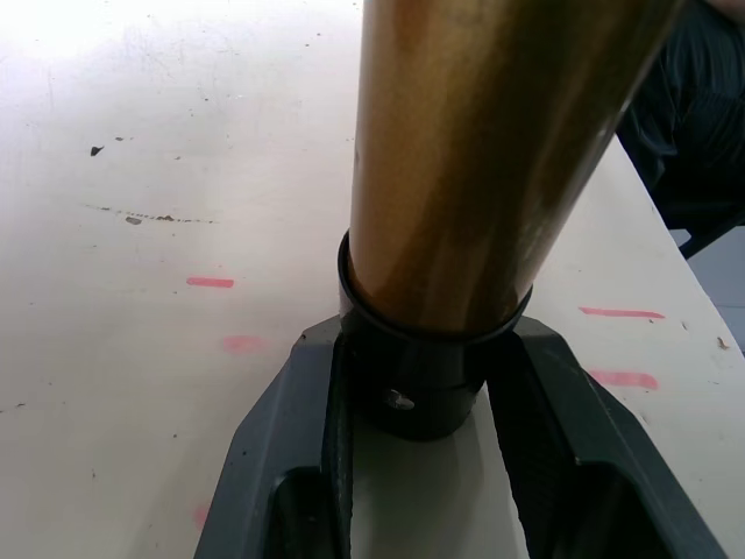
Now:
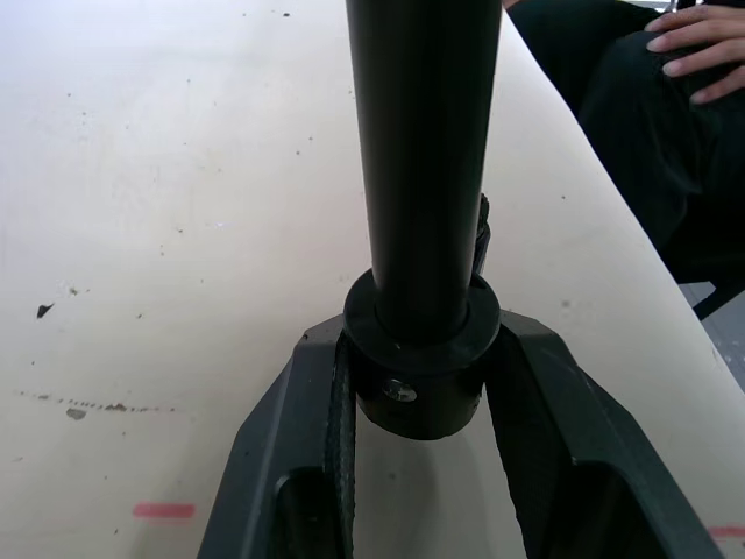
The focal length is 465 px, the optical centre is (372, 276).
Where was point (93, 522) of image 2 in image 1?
[156, 287]
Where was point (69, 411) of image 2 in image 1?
[127, 219]
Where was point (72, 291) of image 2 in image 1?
[118, 139]
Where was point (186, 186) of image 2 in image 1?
[210, 67]
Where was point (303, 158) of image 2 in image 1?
[313, 51]
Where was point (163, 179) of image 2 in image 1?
[188, 60]
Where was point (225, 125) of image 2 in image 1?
[241, 20]
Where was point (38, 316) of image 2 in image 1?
[92, 154]
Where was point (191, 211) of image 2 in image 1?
[215, 86]
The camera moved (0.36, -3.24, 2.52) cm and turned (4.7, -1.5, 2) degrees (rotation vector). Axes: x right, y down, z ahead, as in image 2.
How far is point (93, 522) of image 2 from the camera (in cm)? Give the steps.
Same point in image 1: (156, 287)
Lens distortion: small
With the camera's turn undone = (156, 287) rotated by (-4.7, 1.5, -2) degrees = (171, 332)
Parallax in y = 332 - 522 = -190 px
Pixels from centre = 332 - 276 = 56 px
Depth = (focal length * move down - pixels from centre * move ahead) / parallax = (465 * (-3.24) - 56 * 2.52) / (-190) = (-1506.6 - 141.12) / (-190) = -1647.72 / (-190) = 8.7 cm
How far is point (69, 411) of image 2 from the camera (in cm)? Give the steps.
Same point in image 1: (127, 219)
Lens distortion: small
With the camera's turn undone = (127, 219) rotated by (-4.7, 1.5, -2) degrees = (143, 266)
Parallax in y = 266 - 411 = -145 px
Pixels from centre = 266 - 276 = -10 px
Depth = (focal length * move down - pixels from centre * move ahead) / parallax = (465 * (-3.24) - (-10) * 2.52) / (-145) = (-1506.6 - (-25.2)) / (-145) = -1481.4 / (-145) = 10.2 cm
